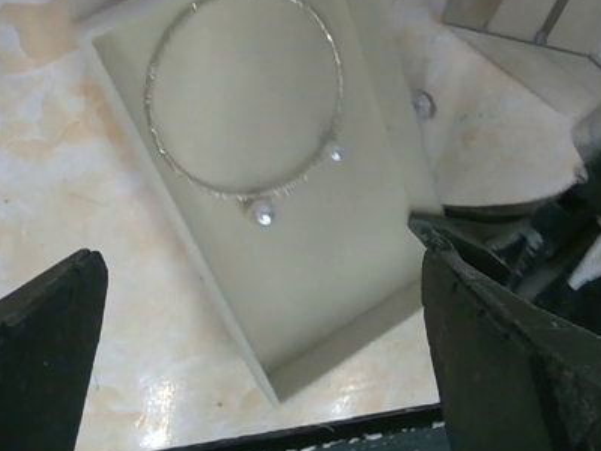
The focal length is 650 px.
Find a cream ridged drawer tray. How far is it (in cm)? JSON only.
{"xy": [245, 57], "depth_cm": 31.7}
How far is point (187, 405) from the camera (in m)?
0.388
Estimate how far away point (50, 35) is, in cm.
28.2
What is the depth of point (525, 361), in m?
0.087
